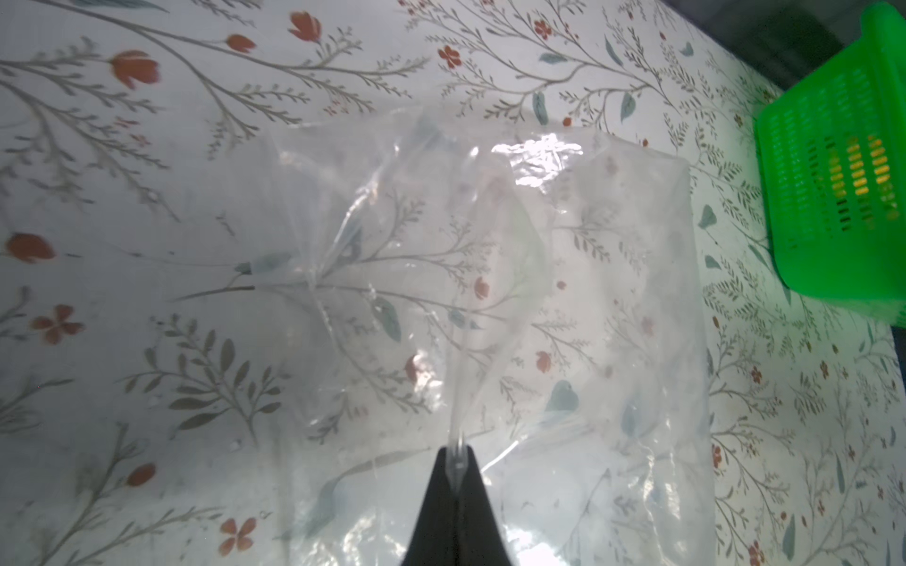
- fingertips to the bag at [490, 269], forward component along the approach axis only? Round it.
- 4 inches.
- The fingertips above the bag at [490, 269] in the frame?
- No.
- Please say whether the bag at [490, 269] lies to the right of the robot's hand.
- Yes.
